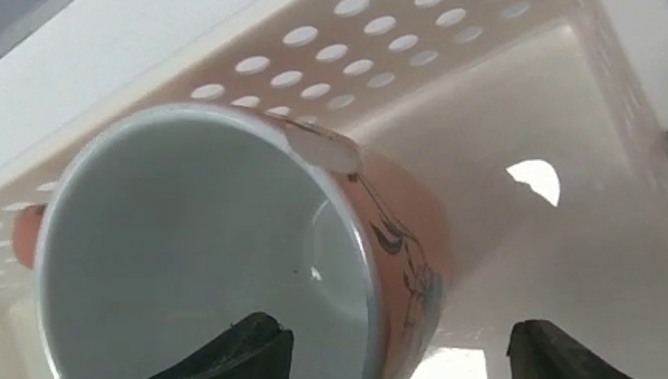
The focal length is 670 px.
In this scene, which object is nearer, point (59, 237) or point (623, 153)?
point (59, 237)

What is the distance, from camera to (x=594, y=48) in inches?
7.43

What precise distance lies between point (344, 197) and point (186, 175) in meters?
0.05

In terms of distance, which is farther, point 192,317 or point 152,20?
point 152,20

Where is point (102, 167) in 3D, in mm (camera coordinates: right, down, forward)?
(-47, -4, 146)

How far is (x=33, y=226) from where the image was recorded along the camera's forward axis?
0.21 meters

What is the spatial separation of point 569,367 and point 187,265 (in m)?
0.11

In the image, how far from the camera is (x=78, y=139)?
7.26 inches

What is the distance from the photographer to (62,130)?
18.6 cm

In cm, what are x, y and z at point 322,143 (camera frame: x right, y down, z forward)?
(-0.2, -0.9, 13.6)

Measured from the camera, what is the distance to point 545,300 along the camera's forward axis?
0.20 meters

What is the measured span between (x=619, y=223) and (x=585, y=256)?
14 mm

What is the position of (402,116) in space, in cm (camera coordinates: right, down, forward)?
(2.4, -2.4, 22.6)

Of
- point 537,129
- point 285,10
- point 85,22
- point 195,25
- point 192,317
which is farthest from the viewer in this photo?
point 85,22

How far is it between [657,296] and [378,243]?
10.9 cm

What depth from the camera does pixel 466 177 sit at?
215 mm

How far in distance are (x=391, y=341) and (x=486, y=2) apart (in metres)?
0.10

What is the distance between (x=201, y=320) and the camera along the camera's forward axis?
0.589ft

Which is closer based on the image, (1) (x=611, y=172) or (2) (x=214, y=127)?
(2) (x=214, y=127)

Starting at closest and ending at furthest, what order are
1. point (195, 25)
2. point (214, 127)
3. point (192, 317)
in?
point (214, 127), point (192, 317), point (195, 25)

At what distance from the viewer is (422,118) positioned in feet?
0.73

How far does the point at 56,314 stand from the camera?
0.15 metres

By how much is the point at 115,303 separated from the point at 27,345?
16.8 cm
